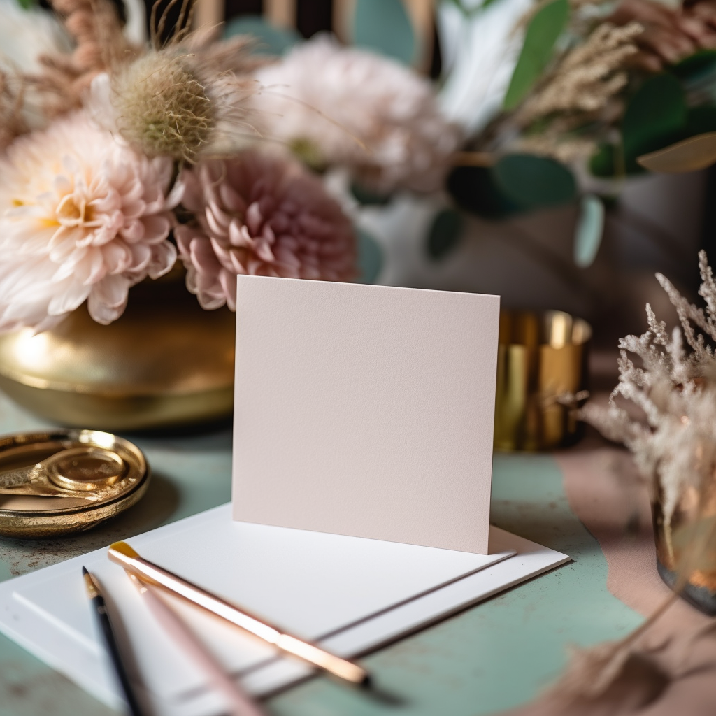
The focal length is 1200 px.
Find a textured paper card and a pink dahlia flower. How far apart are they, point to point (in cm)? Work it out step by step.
Textured paper card: pixel (365, 411), depth: about 53.3 cm
Pink dahlia flower: pixel (259, 226), depth: about 61.1 cm
Offset in the image plane: about 10.5 cm
Depth offset = 61.1 - 53.3 = 7.8 cm
Distance = sqrt(offset in the image plane^2 + depth offset^2) = sqrt(10.5^2 + 7.8^2) = 13.1 cm
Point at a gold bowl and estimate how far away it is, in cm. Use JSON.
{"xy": [538, 378], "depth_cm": 63.5}
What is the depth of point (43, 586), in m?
0.498
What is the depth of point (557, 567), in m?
0.529
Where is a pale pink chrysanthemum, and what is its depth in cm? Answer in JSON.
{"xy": [356, 115], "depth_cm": 77.6}
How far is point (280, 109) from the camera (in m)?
0.790
